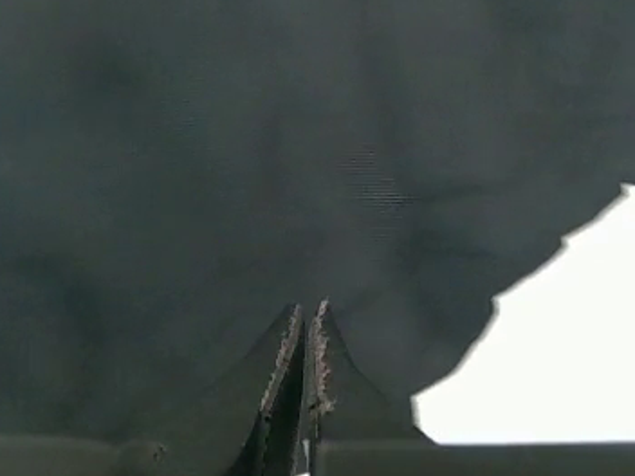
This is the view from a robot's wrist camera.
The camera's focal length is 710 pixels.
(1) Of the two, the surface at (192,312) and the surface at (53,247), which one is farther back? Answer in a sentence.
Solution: My answer is the surface at (192,312).
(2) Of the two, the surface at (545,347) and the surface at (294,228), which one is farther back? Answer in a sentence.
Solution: My answer is the surface at (545,347).
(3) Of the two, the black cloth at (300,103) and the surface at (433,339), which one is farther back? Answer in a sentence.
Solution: My answer is the surface at (433,339).
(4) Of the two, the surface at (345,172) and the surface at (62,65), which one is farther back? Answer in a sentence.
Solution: My answer is the surface at (345,172).
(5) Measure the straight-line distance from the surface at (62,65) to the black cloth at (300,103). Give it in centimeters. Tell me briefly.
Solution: ~8.3 cm
